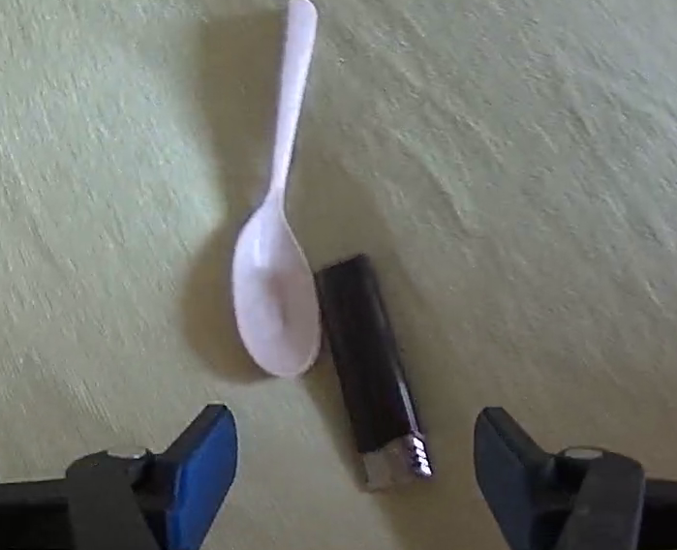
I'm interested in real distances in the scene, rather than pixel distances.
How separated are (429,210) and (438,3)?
0.323 feet

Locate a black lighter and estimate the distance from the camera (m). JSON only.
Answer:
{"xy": [371, 373], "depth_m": 0.235}

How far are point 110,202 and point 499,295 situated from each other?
5.68 inches

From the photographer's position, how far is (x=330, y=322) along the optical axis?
24.4cm

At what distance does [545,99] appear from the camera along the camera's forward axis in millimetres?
273

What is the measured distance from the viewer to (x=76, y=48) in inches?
11.03

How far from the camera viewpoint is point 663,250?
25.0cm

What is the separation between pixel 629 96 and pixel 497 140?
6.4 centimetres

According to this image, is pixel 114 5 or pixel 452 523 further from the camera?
pixel 114 5

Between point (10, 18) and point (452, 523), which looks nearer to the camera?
point (452, 523)

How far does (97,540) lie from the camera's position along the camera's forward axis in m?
0.078

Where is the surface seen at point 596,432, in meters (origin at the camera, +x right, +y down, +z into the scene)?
(0.086, 0.053, 0.228)

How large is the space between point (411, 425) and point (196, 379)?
73 mm

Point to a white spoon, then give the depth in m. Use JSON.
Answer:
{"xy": [277, 300], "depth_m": 0.247}

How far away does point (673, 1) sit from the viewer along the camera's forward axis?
0.968ft

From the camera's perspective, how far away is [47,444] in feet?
0.725

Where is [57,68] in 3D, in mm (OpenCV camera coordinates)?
(-117, -85, 276)

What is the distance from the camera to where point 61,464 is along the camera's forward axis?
21.9 centimetres
